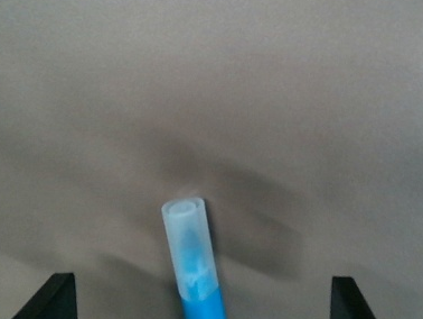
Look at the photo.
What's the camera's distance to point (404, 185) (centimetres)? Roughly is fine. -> Around 16 centimetres.
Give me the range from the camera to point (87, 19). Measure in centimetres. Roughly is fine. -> Around 15 centimetres.
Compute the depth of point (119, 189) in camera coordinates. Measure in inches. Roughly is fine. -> Around 7 inches.
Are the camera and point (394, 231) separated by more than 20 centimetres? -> No.
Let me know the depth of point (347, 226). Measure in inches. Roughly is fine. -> Around 6 inches.
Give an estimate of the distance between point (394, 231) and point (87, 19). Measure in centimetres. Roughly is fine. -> Around 13 centimetres.
